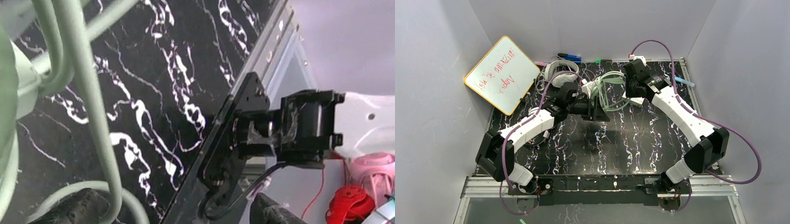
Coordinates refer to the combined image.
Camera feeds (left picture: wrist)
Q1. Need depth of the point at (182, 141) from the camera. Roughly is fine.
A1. 448 millimetres

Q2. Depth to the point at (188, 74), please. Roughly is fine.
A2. 469 millimetres

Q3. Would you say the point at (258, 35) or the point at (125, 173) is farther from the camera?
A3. the point at (258, 35)

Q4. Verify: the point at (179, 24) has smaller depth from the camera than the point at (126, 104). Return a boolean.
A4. false

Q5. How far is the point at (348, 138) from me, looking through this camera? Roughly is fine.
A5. 420 millimetres

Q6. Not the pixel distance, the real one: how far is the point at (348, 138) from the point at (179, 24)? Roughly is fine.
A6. 226 millimetres

